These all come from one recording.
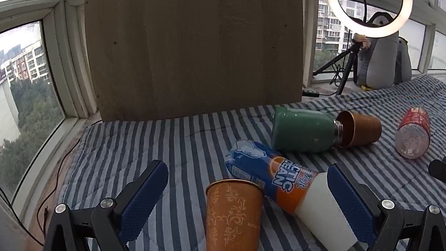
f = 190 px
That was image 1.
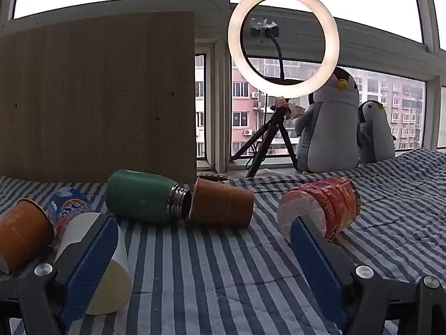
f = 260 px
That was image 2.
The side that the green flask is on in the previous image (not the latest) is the right.
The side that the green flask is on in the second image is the left.
